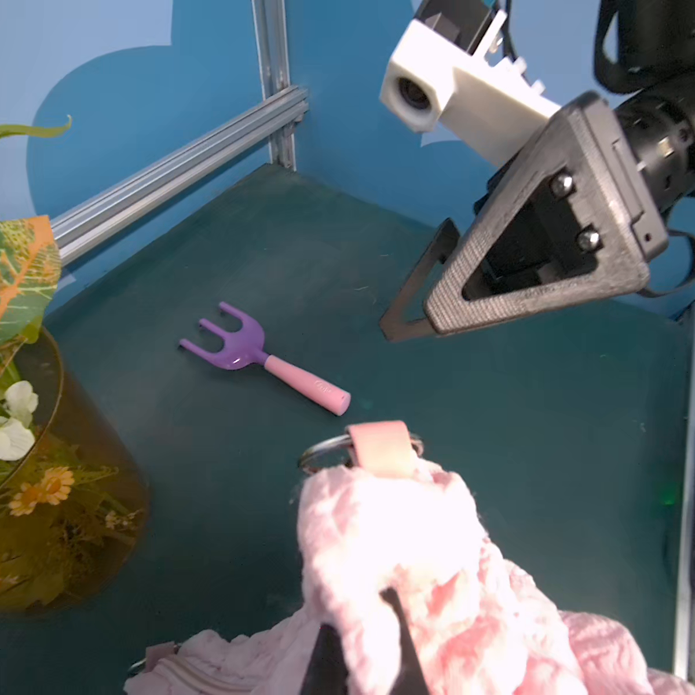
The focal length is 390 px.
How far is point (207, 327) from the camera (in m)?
0.44
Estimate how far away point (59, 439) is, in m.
0.23
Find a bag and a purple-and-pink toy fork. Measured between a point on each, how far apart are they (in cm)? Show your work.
Bag: at (422, 558), depth ≈ 9.5 cm
Purple-and-pink toy fork: at (267, 361), depth ≈ 42.2 cm
Gap across the image ≈ 13.6 cm
Depth gap = 42.2 - 9.5 = 32.7 cm
Distance = √(gap across the image² + depth gap²) = √(13.6² + 32.7²) = 35.4 cm
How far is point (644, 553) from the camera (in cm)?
36.3
